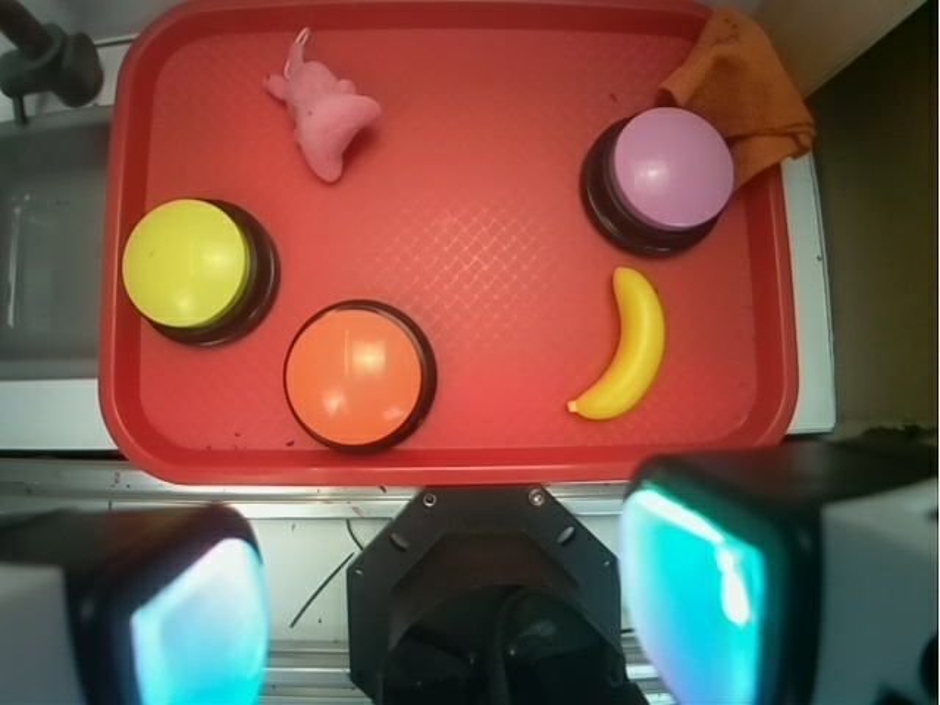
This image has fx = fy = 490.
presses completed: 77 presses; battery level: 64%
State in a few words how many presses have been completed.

77 presses

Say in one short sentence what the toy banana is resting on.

The toy banana is resting on the red tray.

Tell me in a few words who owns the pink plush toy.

Can't tell from the photo.

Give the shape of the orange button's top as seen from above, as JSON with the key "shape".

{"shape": "circle"}

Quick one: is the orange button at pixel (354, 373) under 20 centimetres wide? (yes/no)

yes

